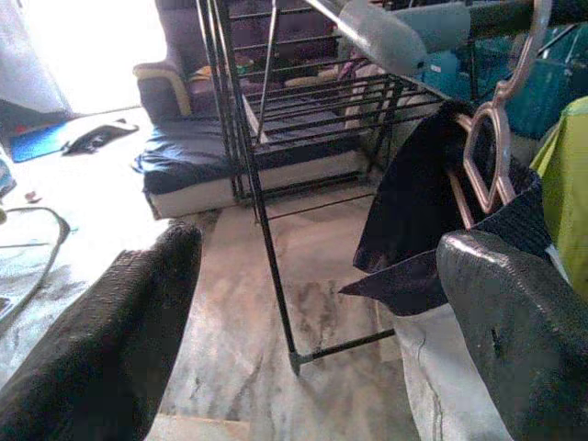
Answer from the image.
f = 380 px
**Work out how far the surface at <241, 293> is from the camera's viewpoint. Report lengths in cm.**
approx. 110.5 centimeters

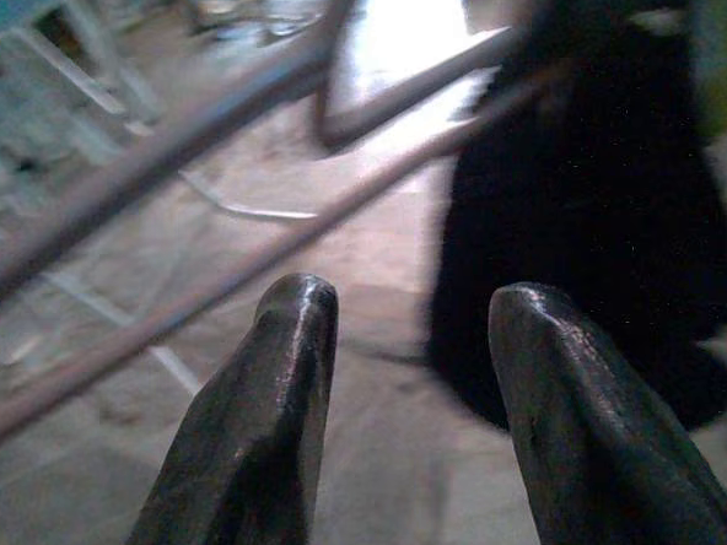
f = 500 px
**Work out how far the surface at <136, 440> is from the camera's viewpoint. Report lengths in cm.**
approx. 93.5 centimeters

